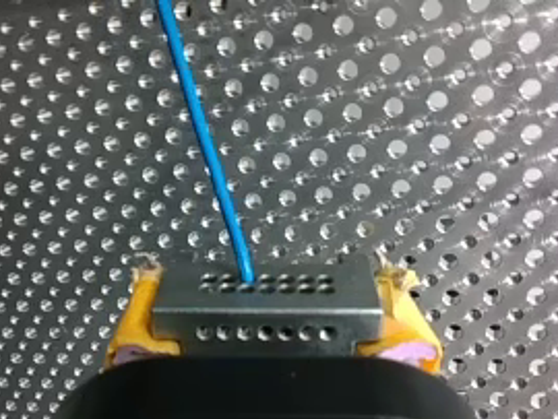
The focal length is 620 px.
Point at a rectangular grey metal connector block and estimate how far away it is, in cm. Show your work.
Pixel: (306, 312)
Edges: (153, 315), (378, 304)
Size in the image = √((378 − 153)² + (315 − 304)²) = 225 px
True size ≈ 4.0 cm
Depth = focal length × true size ÷ size in the image = 620 × 4.0 ÷ 225 = 11.0 cm
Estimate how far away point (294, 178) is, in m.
0.330
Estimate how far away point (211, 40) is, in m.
0.320
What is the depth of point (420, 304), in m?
0.330
